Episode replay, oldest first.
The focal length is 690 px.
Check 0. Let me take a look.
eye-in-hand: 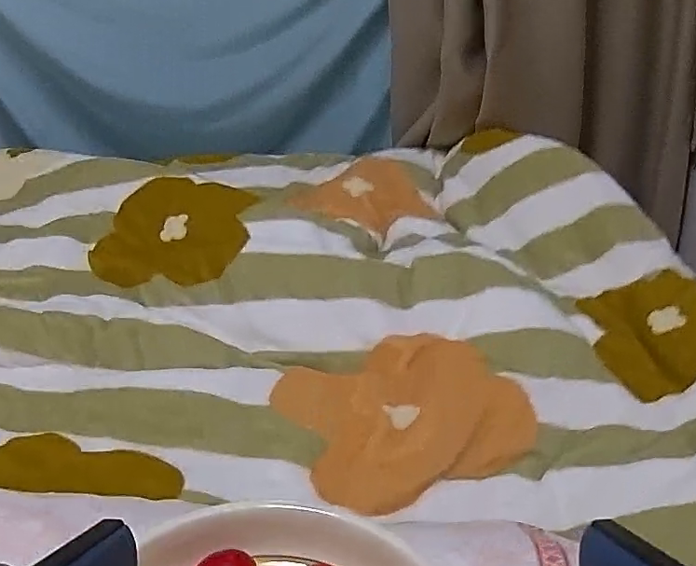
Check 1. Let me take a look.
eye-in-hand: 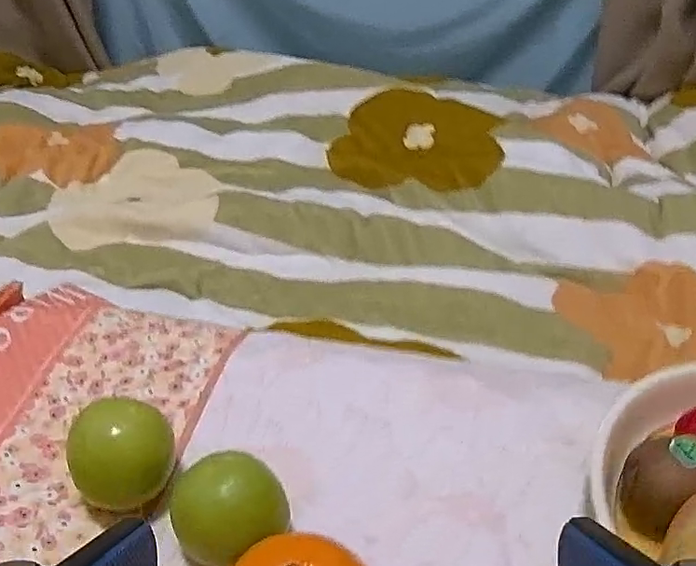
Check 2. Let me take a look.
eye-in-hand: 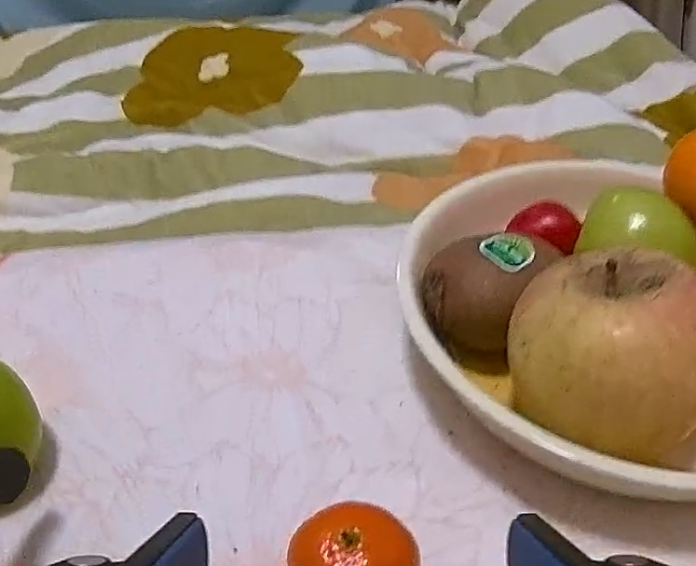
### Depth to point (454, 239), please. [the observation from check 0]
99.4 cm.

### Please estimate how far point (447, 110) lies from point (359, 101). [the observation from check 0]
31.8 cm.

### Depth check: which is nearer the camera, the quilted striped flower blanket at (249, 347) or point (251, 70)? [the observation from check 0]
The quilted striped flower blanket at (249, 347).

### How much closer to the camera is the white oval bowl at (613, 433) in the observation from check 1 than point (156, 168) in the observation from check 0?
81.7 cm.

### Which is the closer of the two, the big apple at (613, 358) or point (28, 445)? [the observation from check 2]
The big apple at (613, 358).

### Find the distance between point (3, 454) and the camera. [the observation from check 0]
68.6 cm.

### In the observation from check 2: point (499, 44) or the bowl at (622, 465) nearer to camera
The bowl at (622, 465).

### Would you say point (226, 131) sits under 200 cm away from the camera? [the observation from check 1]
Yes.

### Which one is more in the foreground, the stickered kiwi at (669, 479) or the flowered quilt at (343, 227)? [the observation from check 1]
The stickered kiwi.

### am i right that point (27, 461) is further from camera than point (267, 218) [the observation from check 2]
No.

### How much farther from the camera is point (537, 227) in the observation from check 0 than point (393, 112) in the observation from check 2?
22.0 cm.

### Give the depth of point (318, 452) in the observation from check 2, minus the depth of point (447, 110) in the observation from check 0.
-99.1 cm.

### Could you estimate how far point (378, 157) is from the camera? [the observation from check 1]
98.9 cm.

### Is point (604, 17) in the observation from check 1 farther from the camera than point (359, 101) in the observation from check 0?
No.

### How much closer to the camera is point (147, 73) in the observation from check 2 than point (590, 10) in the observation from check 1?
42.3 cm.

